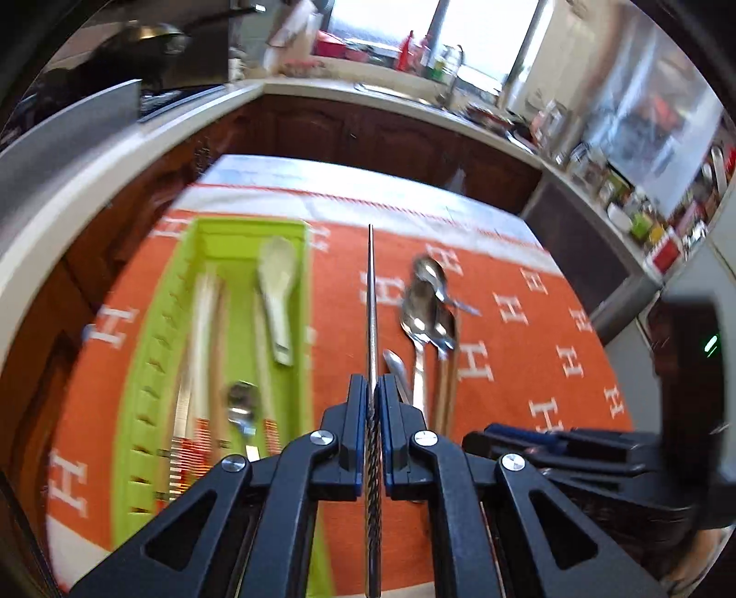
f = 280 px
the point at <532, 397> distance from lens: 0.250 m
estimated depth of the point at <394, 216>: 0.394 m
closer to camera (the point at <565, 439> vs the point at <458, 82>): The point at <565, 439>
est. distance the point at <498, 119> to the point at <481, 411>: 1.209 m
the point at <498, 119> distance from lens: 0.892 m
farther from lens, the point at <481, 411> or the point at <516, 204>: The point at <516, 204>
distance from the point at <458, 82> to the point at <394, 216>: 1.324 m
